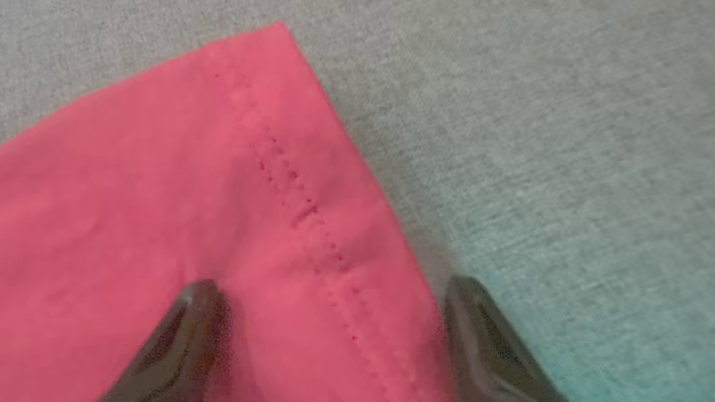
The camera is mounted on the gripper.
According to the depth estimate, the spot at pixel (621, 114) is 12 cm from the camera.
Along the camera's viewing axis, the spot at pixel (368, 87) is 13 cm out.
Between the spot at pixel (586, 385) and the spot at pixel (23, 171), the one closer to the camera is the spot at pixel (586, 385).
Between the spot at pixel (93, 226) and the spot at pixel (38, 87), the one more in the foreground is the spot at pixel (93, 226).
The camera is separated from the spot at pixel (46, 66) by 15 cm.
